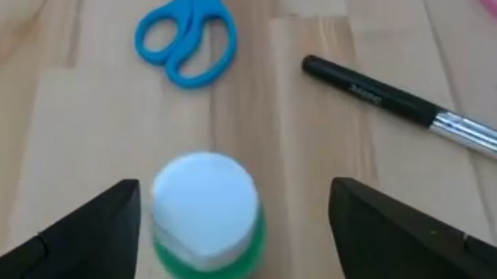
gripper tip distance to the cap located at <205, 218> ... 0.4 in.
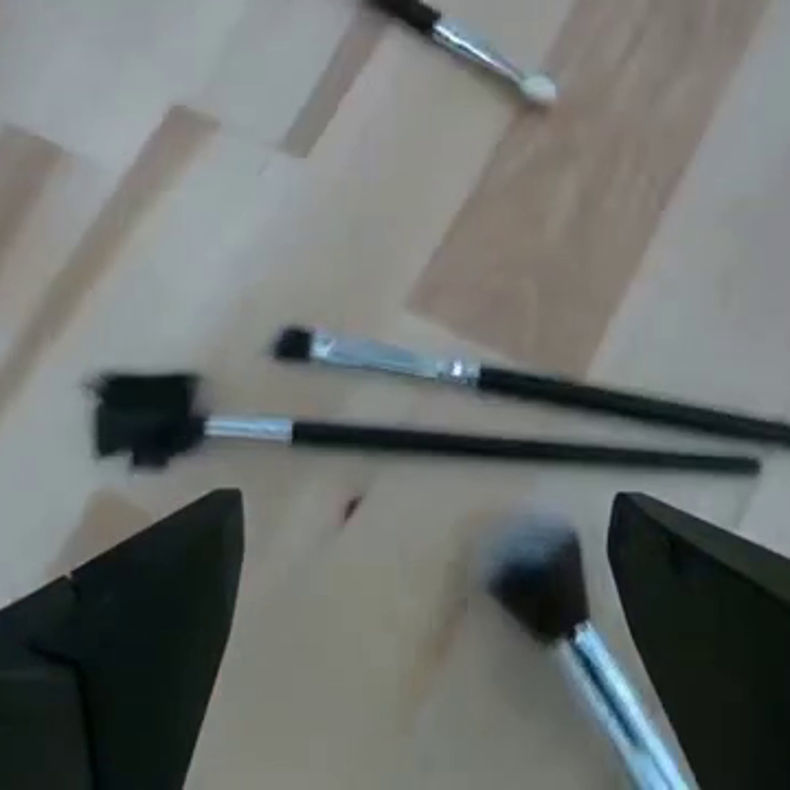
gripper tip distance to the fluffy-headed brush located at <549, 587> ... 2.0 in.
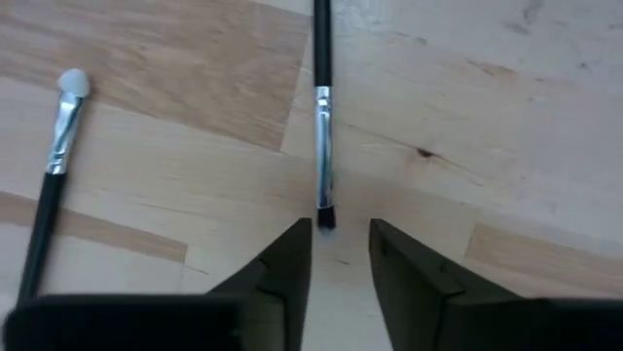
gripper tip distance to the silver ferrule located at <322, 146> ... 1.2 in.
